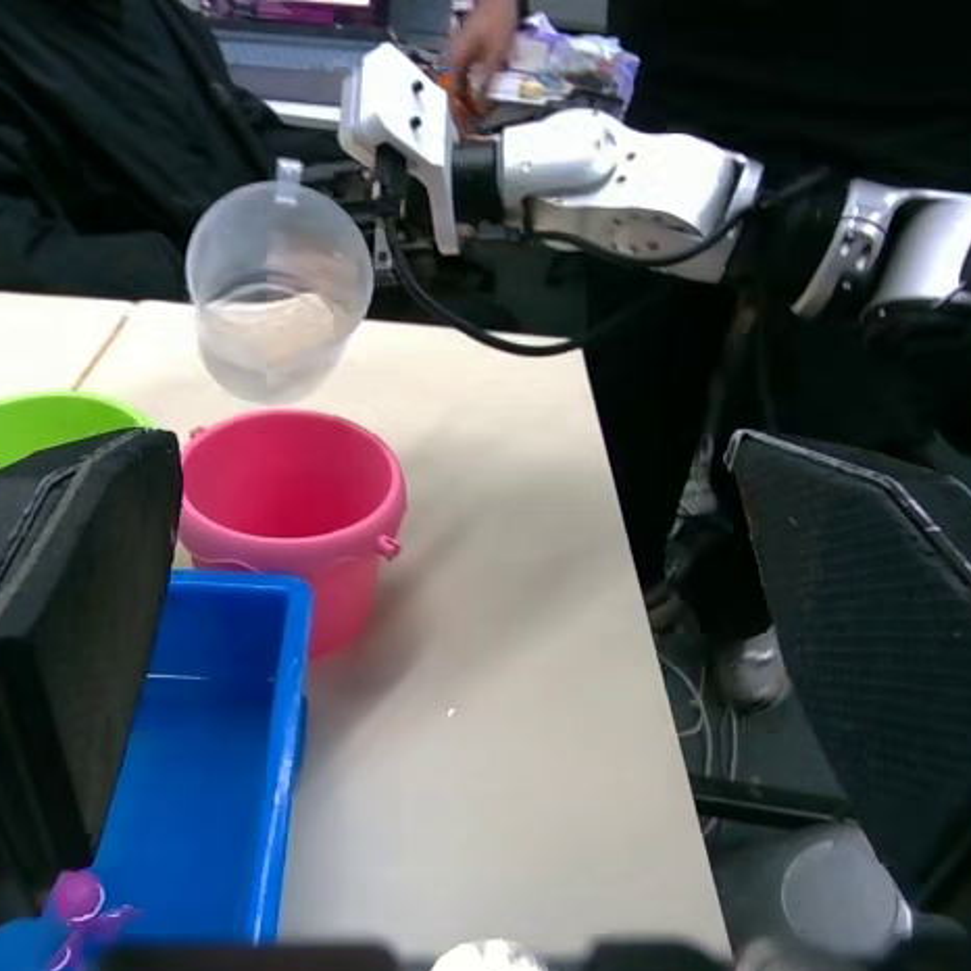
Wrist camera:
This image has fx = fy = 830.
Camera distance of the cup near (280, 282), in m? Roughly 0.411 m.
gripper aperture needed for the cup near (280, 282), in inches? 3.9 in
